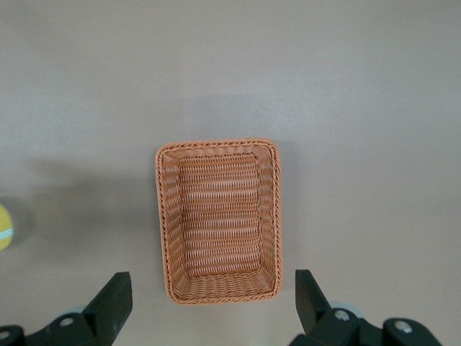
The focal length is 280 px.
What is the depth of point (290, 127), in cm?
60.1
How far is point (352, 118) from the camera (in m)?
0.600
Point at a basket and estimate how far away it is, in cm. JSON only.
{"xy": [218, 187], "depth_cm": 61.2}
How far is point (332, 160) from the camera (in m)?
0.611
